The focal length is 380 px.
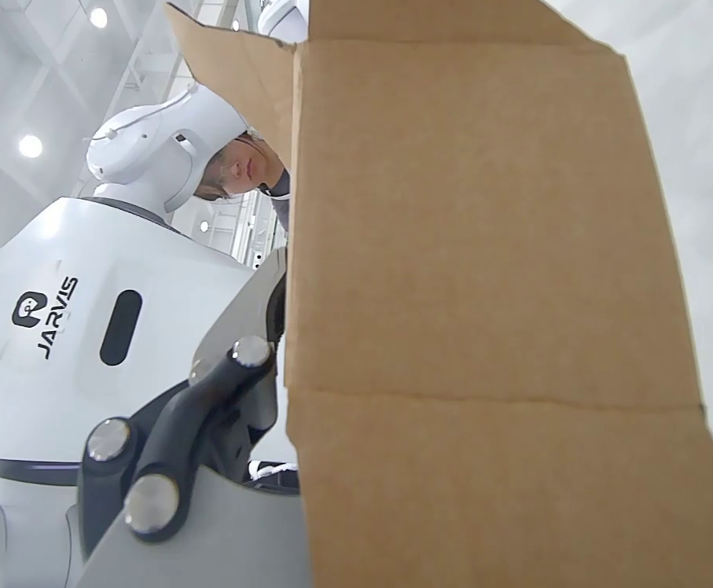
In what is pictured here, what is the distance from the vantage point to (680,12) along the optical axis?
10.29 inches

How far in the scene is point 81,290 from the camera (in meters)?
0.306

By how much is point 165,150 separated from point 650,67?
19.80 inches

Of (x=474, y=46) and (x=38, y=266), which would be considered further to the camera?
(x=38, y=266)

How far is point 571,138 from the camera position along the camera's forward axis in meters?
0.066

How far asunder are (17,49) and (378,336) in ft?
18.648

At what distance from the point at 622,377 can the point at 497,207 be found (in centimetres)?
3.3

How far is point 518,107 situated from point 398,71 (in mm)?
23

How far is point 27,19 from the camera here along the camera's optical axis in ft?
10.323

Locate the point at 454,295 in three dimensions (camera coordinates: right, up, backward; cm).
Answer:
(1.6, 0.0, -6.4)

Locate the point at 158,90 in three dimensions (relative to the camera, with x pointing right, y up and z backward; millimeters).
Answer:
(-2968, 3034, -4893)

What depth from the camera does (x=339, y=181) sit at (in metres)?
0.068

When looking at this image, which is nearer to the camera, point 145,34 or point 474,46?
point 474,46

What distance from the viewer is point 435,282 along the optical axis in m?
0.065

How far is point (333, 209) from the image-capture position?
6.7cm

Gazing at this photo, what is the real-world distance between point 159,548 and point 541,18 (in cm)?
11.2

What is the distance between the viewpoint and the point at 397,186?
0.067m

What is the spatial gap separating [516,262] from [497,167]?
1.7 cm

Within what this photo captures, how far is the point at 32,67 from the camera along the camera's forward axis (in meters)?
3.469

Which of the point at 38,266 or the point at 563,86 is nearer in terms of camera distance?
the point at 563,86

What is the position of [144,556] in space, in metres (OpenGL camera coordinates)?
(-0.031, -0.039, -0.054)

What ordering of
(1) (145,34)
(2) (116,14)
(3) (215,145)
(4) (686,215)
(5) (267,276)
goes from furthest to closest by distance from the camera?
(1) (145,34), (2) (116,14), (3) (215,145), (4) (686,215), (5) (267,276)

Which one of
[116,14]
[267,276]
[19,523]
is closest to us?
[267,276]
